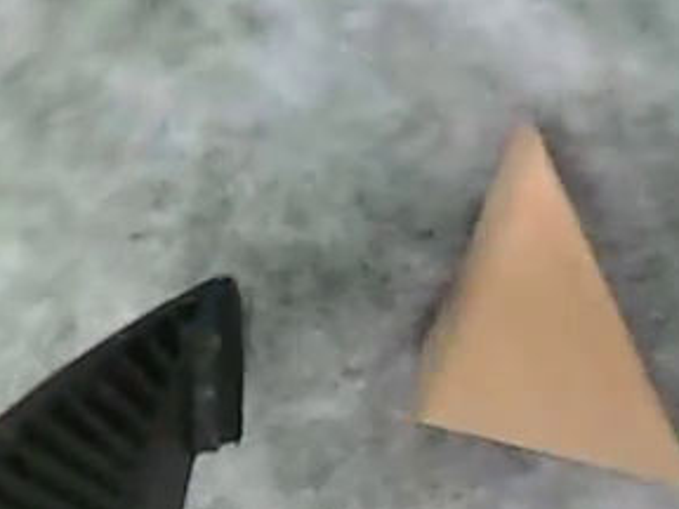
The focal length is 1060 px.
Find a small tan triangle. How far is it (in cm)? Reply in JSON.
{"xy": [545, 331], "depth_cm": 11.4}
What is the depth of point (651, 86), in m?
0.112
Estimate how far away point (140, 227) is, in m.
0.115
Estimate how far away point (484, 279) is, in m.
0.113
